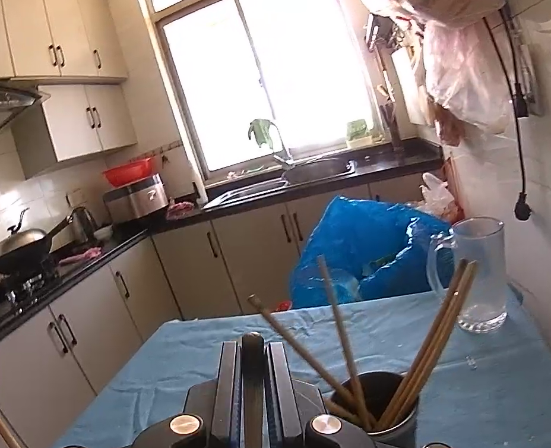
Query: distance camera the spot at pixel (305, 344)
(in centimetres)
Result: 55.6 centimetres
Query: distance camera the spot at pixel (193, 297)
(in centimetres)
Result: 185.1 centimetres
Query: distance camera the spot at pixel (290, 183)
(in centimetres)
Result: 175.0 centimetres
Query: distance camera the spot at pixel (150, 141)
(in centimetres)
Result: 222.3 centimetres
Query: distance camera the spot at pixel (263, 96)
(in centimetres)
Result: 211.5 centimetres
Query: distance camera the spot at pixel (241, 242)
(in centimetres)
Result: 168.9 centimetres
